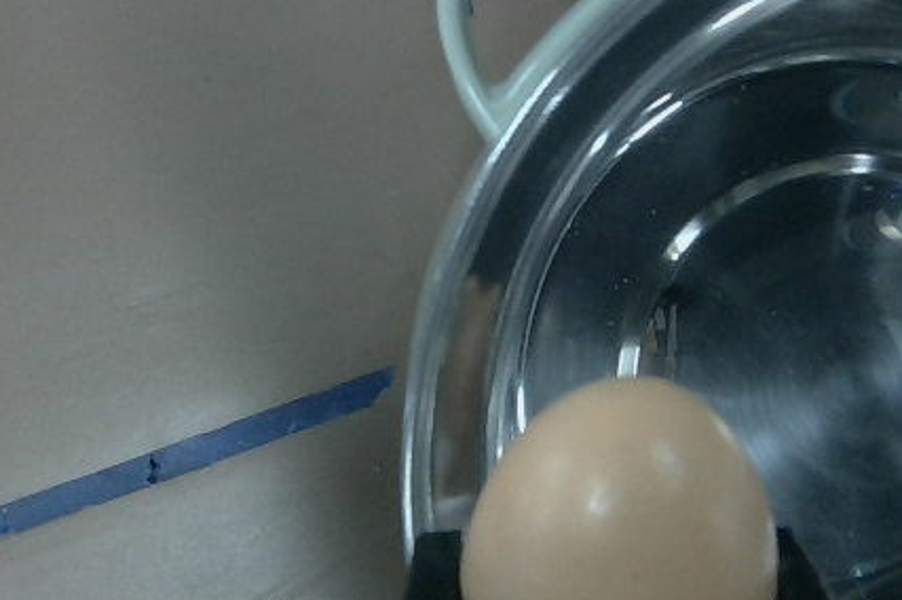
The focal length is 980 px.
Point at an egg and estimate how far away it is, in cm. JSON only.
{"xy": [617, 565], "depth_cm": 12.4}
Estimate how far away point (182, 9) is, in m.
0.31
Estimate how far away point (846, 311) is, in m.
0.28
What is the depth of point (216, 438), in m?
0.31
